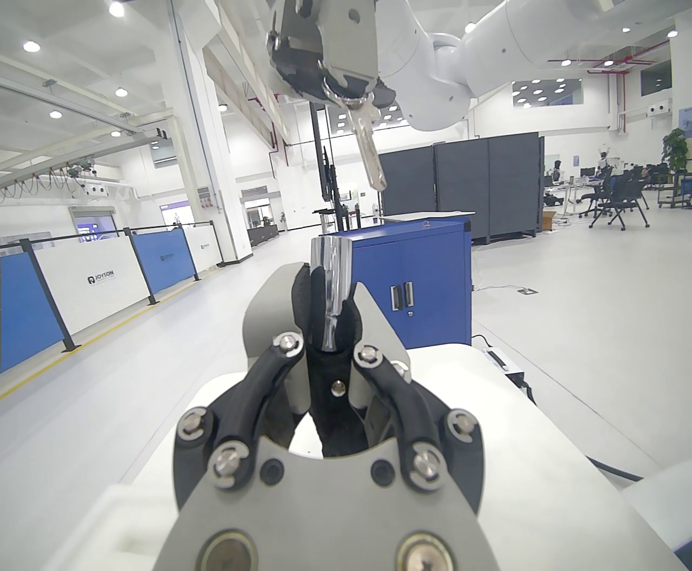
the silver key at pixel (366, 145) camera depth ... 11.4 centimeters.
closer: point (139, 197) or point (462, 336) ... Point (462, 336).
depth offset point (448, 259) relative to point (314, 59) ... 97.1 centimeters.
depth of point (449, 297) ... 113.3 centimeters.
direct distance point (449, 297)–the silver key at pixel (366, 145) ... 114.2 centimeters.
